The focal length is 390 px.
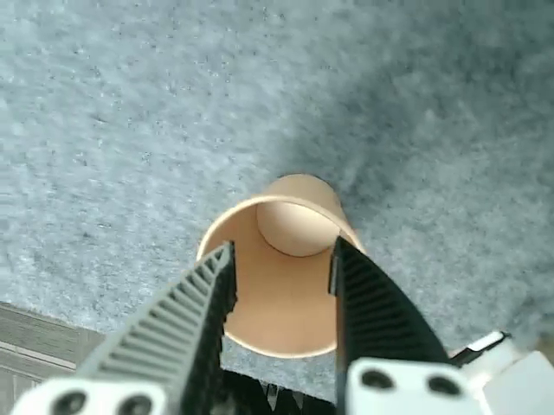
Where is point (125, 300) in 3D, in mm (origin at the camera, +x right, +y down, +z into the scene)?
(-106, 64, 276)

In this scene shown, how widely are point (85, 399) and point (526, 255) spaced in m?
0.24

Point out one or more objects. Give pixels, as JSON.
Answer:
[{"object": "paper cup", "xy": [286, 302]}]

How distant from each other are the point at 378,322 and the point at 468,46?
172mm

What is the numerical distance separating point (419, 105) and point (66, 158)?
216 mm

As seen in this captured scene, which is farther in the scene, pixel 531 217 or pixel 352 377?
pixel 531 217

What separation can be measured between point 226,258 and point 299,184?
78 mm

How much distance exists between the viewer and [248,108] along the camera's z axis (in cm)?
22.6

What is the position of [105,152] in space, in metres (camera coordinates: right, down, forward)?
(-0.107, -0.036, 0.245)

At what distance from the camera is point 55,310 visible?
28.7 cm

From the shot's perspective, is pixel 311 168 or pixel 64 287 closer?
pixel 311 168

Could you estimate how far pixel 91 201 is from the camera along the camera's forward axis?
257 millimetres

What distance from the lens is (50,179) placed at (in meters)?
0.26

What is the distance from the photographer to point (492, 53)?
20.2 centimetres

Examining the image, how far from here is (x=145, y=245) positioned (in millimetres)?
261

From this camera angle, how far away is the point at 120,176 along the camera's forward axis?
24.9cm

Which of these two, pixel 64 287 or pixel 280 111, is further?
pixel 64 287

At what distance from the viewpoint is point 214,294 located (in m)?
0.11
